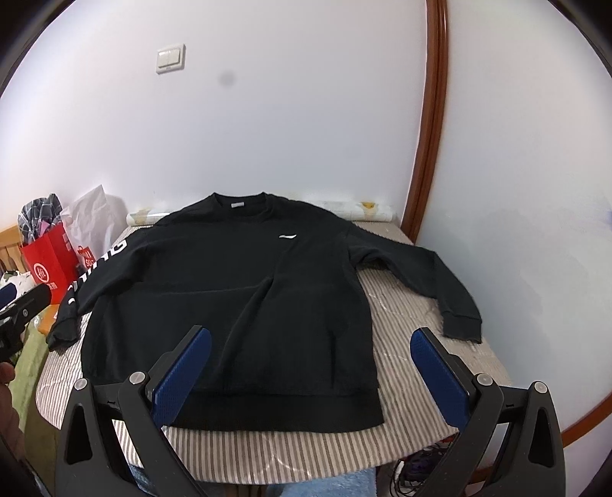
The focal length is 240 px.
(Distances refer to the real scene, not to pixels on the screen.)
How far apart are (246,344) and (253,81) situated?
0.631 meters

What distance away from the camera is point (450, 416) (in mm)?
61

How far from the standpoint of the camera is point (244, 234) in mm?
596

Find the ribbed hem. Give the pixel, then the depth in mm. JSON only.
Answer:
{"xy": [275, 413], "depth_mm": 248}

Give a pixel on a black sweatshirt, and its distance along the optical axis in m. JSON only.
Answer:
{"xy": [237, 302], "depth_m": 0.392}

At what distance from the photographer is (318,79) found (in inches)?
20.02

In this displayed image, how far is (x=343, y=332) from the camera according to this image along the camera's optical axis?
343 mm

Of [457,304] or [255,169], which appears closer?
[457,304]

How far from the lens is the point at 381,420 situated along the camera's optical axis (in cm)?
24.4

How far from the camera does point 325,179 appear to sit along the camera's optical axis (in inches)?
26.73

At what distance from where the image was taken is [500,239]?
1.368 feet

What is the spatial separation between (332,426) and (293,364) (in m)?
0.102

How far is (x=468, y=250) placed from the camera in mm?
527

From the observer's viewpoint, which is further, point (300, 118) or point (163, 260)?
point (300, 118)

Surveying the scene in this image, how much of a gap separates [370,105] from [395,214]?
36.6cm

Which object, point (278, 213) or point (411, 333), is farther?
point (278, 213)

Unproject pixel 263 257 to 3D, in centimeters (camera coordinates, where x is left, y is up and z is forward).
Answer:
(10.4, 0.3, 52.1)

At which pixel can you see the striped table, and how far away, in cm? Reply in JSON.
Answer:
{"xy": [413, 321], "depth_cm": 39.6}

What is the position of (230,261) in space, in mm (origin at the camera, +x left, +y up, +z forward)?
(175, -4, 501)

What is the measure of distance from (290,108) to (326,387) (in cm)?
64.8
